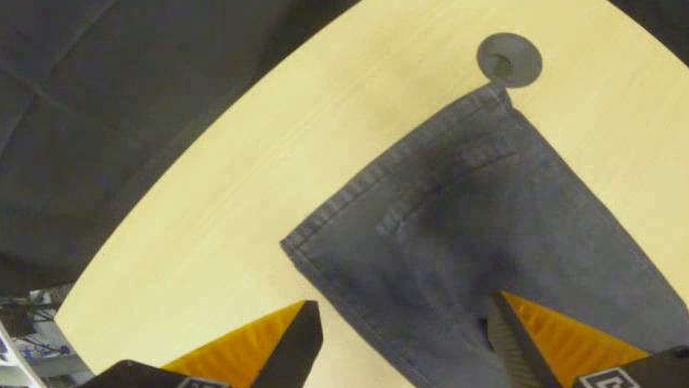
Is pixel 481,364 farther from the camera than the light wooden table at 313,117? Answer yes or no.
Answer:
No
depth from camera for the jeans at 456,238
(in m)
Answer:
0.252 meters
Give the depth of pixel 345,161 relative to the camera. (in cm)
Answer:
27.8 centimeters
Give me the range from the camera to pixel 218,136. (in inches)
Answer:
12.2 inches
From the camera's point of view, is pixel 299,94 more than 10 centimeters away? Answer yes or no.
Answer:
Yes
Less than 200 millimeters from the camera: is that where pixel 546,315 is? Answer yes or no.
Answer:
Yes
